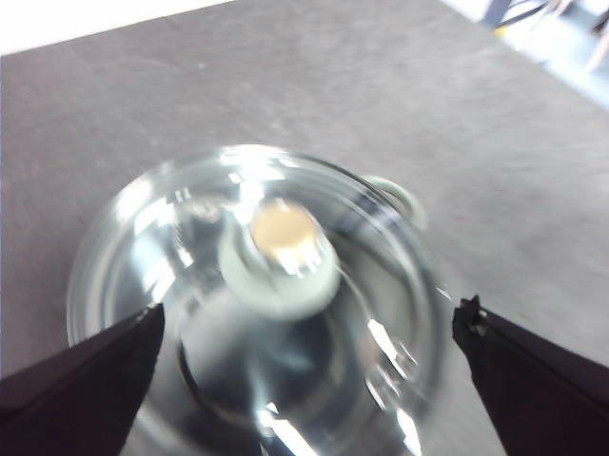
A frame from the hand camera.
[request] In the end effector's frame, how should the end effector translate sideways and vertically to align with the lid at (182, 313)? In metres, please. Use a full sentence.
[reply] Aligning the claw with the lid at (182, 313) in the gripper frame takes 0.102 m left and 0.111 m down.
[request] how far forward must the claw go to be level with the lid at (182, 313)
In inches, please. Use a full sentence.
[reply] In the gripper's forward direction, the gap from the tips to the lid at (182, 313) measures 7.1 in.
